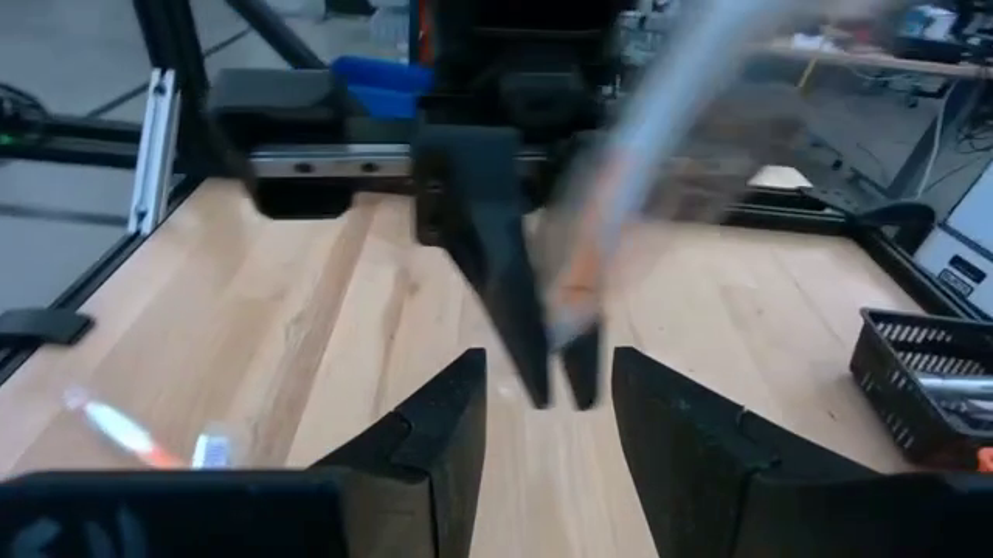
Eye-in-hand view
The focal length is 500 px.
**Question:** What depth would a depth sensor at the camera report for the black bin at <911, 343>?
**Answer:** 382 millimeters

**Question:** can u tell if the black bin at <911, 343> is left or right of gripper
**Answer:** right

